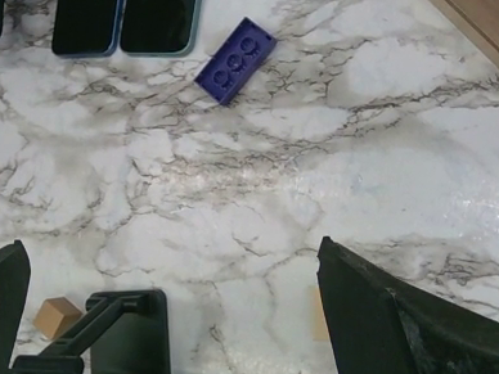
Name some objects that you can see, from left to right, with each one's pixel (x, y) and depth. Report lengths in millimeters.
small wooden block: [55, 316]; 415 mm
purple plastic tray: [248, 45]; 389 mm

